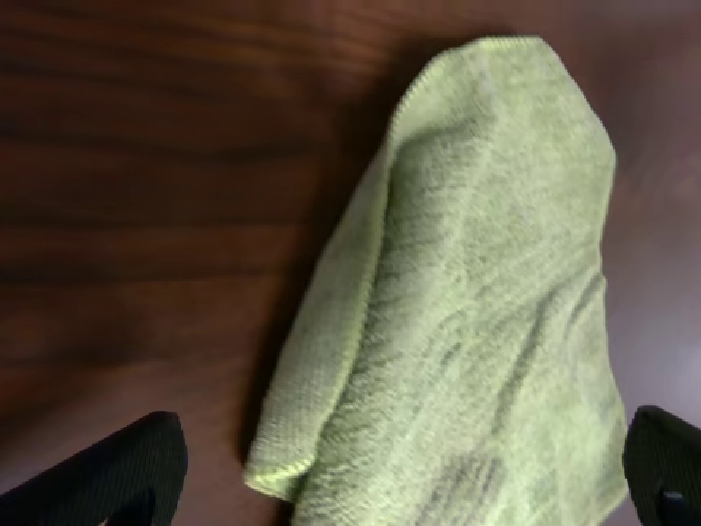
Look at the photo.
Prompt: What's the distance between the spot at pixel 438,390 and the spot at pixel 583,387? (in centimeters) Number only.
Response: 14.0

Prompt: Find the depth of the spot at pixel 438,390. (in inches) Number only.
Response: 7.3

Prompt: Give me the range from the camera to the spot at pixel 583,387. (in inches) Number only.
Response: 10.8

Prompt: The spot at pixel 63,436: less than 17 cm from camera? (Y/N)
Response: Y.

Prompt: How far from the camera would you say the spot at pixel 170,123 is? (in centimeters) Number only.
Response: 12.6

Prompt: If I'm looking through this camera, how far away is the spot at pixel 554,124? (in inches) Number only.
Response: 9.3

